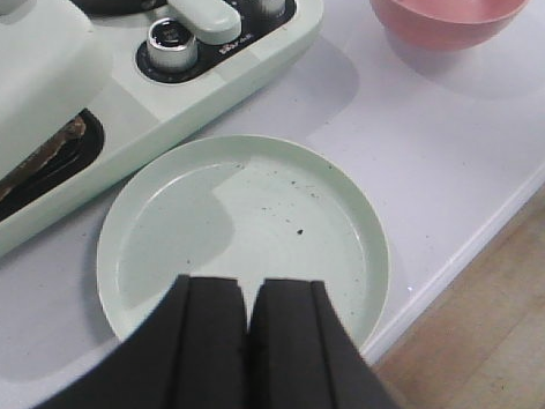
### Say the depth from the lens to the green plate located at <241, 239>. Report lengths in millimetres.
380

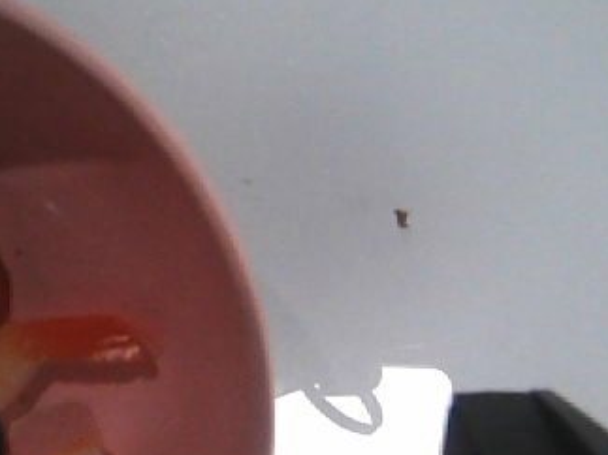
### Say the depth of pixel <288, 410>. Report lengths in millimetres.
198

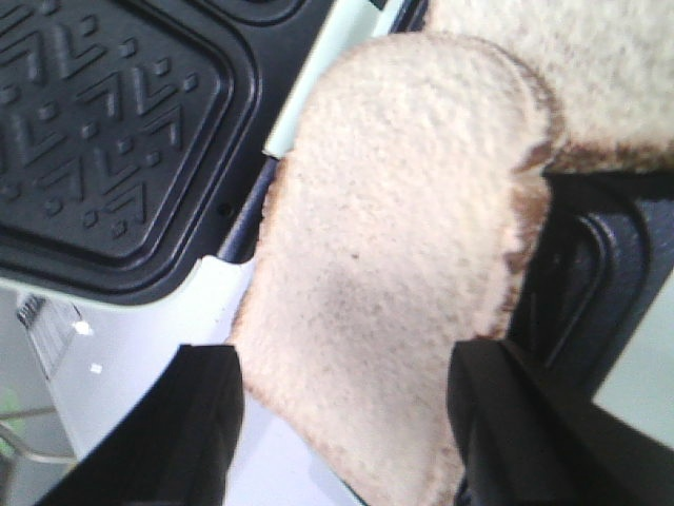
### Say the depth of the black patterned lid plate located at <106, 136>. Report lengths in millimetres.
198

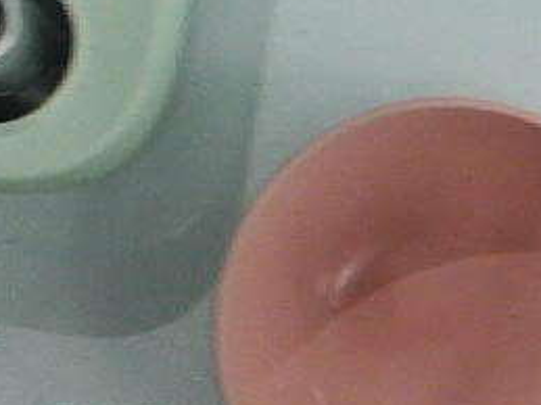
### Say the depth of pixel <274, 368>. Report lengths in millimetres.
311

